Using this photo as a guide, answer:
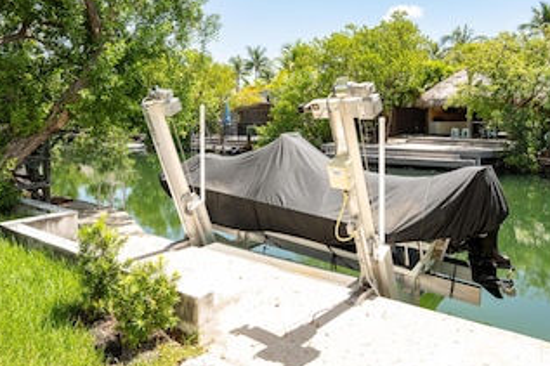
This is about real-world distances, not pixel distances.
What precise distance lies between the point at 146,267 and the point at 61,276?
146 centimetres

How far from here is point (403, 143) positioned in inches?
868

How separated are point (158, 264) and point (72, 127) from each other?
639cm

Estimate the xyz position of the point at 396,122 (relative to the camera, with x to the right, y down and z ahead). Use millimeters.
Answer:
(6966, -3637, 26342)

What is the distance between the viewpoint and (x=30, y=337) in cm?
363

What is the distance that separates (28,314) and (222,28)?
6786 millimetres

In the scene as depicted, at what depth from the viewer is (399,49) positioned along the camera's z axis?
67.7 feet

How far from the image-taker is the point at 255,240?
780cm

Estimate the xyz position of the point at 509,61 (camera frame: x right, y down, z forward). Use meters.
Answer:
(8.90, -4.68, 17.03)

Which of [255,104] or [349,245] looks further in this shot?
[255,104]

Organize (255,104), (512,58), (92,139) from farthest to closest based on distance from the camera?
(255,104)
(512,58)
(92,139)

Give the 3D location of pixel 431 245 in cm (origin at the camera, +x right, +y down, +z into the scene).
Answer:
(185, 69, 568)

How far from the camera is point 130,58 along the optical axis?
8000 mm

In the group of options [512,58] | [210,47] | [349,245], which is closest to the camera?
[349,245]

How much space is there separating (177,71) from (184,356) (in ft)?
21.2

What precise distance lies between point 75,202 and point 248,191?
17.9 ft

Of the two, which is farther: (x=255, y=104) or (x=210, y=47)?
(x=255, y=104)

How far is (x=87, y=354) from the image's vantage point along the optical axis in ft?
11.4

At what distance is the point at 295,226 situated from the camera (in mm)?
6110

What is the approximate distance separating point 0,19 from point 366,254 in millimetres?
7467

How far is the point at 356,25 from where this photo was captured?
2068cm

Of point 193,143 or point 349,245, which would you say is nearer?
point 349,245

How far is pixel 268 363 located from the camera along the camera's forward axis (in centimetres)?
359
